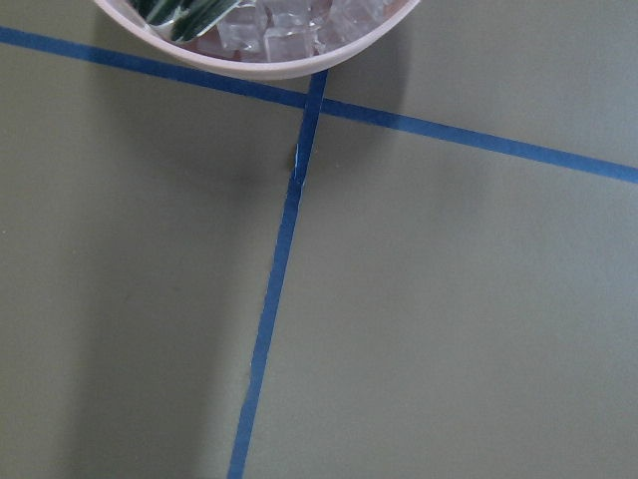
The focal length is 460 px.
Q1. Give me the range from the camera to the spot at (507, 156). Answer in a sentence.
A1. From where the picture was taken, the spot at (507, 156) is about 31 centimetres away.

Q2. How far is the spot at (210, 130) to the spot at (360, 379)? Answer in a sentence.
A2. The vector from the spot at (210, 130) to the spot at (360, 379) has a length of 19 centimetres.

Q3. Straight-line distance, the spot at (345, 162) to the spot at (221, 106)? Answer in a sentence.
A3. The distance separating the spot at (345, 162) and the spot at (221, 106) is roughly 9 centimetres.

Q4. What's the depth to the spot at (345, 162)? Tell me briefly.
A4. The spot at (345, 162) sits 31 centimetres from the camera.

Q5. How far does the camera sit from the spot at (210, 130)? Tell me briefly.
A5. The spot at (210, 130) sits 30 centimetres from the camera.

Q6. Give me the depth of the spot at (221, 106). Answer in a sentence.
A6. From where the picture was taken, the spot at (221, 106) is about 30 centimetres away.

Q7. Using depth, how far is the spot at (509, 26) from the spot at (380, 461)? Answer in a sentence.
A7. The distance from the spot at (509, 26) to the spot at (380, 461) is 31 centimetres.

